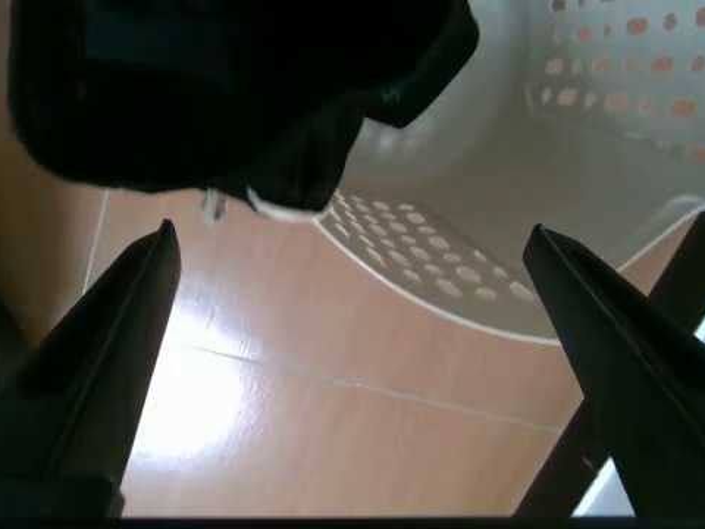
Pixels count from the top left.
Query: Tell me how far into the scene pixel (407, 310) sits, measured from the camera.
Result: 0.701m
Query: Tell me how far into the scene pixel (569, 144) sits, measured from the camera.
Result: 0.506m
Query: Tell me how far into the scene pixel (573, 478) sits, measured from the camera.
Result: 0.841m
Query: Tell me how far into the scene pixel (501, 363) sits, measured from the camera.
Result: 0.778m
